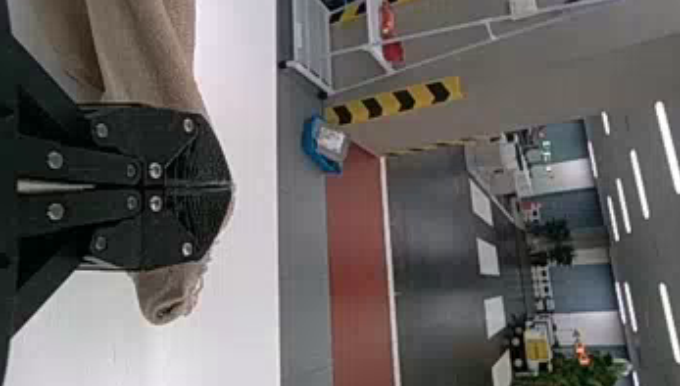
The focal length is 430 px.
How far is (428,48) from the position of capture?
7.132ft

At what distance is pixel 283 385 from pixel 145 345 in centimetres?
157.4

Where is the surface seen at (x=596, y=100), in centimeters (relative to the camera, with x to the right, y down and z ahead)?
(144.1, -51.7, 226.1)

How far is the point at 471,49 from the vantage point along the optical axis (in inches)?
81.38

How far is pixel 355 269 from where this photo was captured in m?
2.586

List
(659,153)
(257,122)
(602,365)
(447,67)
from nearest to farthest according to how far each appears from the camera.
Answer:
1. (257,122)
2. (447,67)
3. (659,153)
4. (602,365)

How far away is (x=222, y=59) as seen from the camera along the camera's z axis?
1.758 feet

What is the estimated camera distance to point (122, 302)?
375 mm

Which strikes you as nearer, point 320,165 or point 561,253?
point 320,165

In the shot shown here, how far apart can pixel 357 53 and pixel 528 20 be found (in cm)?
94.2

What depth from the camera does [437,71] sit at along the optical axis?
2160 mm

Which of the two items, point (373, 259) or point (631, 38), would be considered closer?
point (631, 38)

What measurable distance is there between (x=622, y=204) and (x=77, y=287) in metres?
11.044

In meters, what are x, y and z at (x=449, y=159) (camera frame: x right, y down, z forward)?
(1.455, -0.441, 5.524)

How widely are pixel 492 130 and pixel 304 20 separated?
4.353ft

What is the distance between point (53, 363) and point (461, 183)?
6029 millimetres

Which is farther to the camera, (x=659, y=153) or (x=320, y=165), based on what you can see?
(x=659, y=153)

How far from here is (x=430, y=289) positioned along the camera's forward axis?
3882mm

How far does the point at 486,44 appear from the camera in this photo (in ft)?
6.674

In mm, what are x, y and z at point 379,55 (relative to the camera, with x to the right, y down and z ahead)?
(195, -673, 2061)

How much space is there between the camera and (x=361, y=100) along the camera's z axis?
2359 mm

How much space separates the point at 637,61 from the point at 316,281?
187.8 centimetres

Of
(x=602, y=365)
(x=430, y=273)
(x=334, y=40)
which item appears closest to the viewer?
(x=334, y=40)
